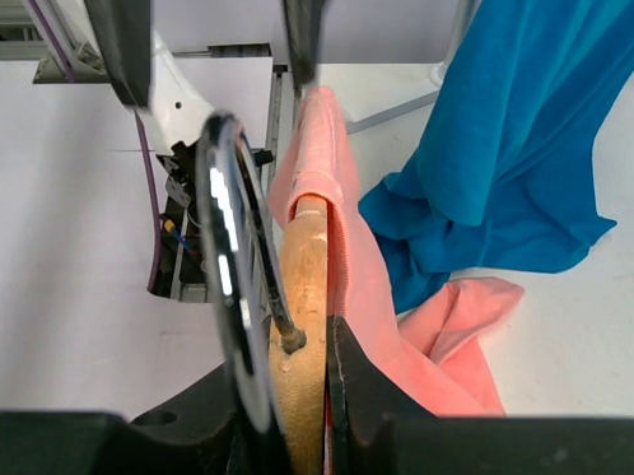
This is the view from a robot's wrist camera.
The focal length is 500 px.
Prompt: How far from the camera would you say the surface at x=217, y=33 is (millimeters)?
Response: Estimated at 789 millimeters.

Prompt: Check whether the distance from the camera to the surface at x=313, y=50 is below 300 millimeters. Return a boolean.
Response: true

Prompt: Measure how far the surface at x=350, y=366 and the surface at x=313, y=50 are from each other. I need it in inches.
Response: Best guess: 3.1 inches.

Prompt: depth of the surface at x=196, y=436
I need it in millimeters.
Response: The surface at x=196, y=436 sits about 64 millimeters away.

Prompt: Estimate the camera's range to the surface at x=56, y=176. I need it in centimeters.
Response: 69.1 centimeters.

